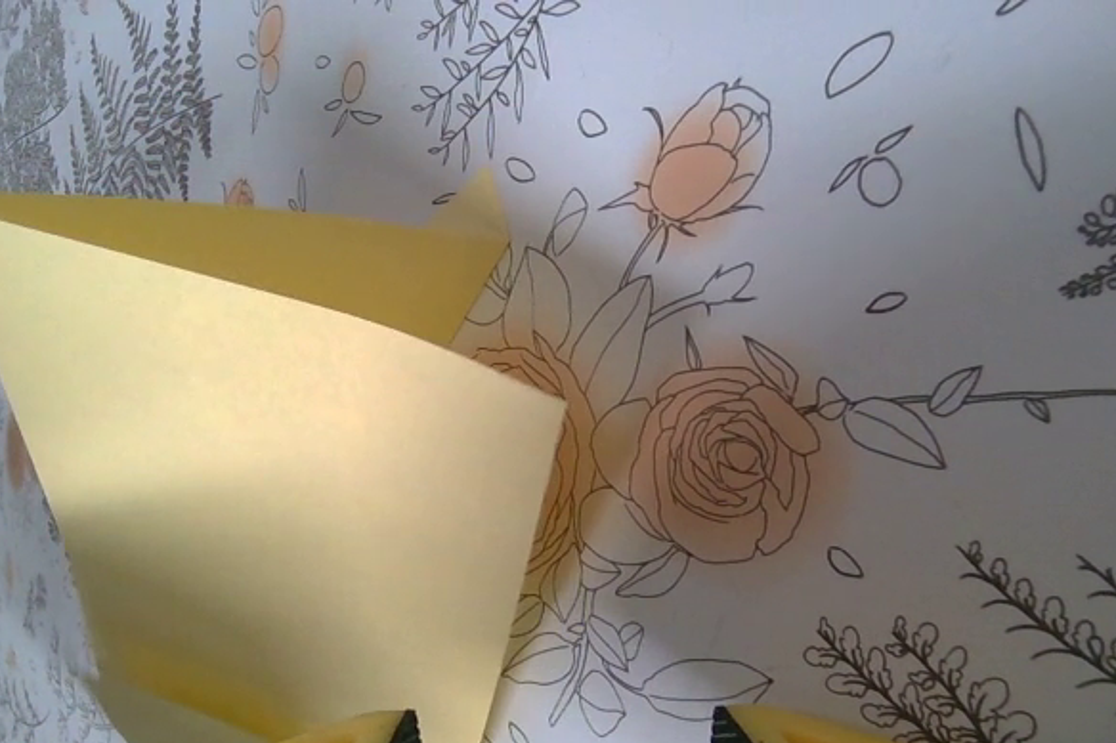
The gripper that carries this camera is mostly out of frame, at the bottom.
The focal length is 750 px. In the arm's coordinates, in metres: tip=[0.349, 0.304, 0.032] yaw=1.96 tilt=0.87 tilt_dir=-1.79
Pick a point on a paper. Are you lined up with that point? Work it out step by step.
Paper: at (297, 514)
Spot straight below the gripper: (655, 708)
Gap right in the image ≈ -0.049 m
Gap up in the image ≈ 0.028 m
Image right, in the arm's axes = (cos(yaw), sin(yaw)) = (cos(1.96), sin(1.96)) = (-0.379, 0.925)
Image up, in the arm's axes = (-sin(yaw), cos(yaw)) = (-0.925, -0.379)
Move = gap right * image right + gap up * image up = -0.049 * (-0.379, 0.925) + 0.028 * (-0.925, -0.379) = (-0.007, -0.056) m
Target = tip + move = (0.349, 0.304) + (-0.007, -0.056) = (0.342, 0.248) m
Distance to move = sqrt((-0.007)^2 + (-0.056)^2) = 0.056 m
Lined up (within 0.02 m)? 0.056 >= 0.02, so no
